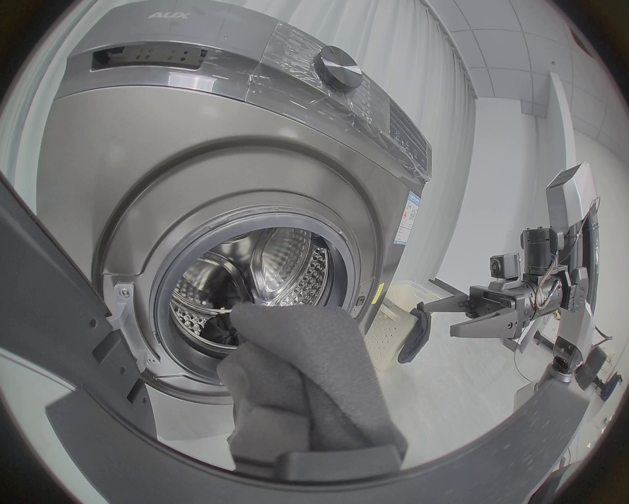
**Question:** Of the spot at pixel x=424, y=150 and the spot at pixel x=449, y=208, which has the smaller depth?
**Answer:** the spot at pixel x=424, y=150

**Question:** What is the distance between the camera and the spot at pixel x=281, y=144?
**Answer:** 14.8 cm

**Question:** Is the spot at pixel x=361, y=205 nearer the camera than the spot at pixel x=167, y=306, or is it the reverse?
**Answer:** the spot at pixel x=167, y=306

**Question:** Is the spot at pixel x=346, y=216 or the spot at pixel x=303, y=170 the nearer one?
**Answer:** the spot at pixel x=303, y=170

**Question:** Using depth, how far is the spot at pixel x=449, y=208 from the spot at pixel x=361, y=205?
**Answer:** 191.9 cm

